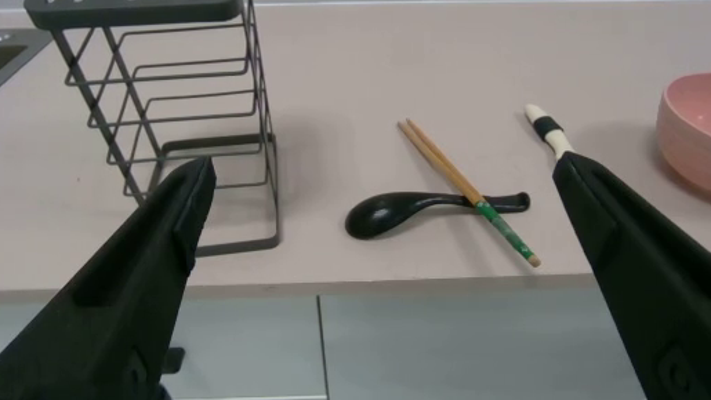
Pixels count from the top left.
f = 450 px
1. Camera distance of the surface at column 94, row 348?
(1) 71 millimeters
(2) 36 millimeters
1
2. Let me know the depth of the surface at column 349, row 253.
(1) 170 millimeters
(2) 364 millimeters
2
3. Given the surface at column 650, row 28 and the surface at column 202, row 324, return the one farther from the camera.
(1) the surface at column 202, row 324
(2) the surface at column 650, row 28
2
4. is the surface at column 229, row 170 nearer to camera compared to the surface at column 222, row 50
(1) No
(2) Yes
2
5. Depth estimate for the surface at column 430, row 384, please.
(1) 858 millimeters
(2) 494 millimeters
2
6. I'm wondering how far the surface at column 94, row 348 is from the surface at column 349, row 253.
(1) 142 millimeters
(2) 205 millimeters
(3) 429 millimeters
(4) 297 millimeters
4
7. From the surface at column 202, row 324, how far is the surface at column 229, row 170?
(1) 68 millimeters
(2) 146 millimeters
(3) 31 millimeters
2
